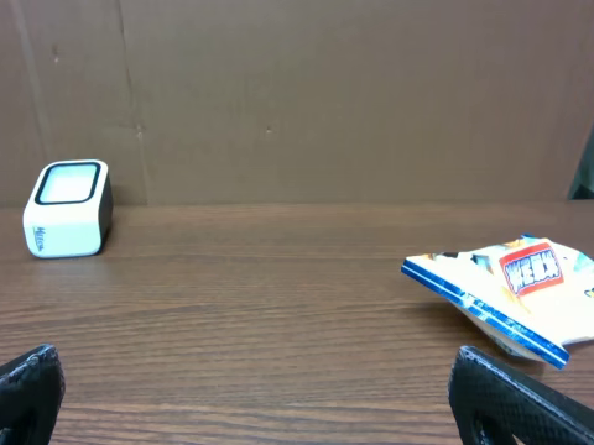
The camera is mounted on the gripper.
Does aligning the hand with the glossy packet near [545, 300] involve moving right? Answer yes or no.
yes

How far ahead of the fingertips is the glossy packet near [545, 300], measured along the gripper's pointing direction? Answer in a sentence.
The approach-axis offset between the TCP and the glossy packet near [545, 300] is 23.1 centimetres.

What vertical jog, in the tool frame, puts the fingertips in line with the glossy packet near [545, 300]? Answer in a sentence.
The up/down offset of the glossy packet near [545, 300] from the tool axis, in the gripper's own frame, is 14.6 centimetres down.

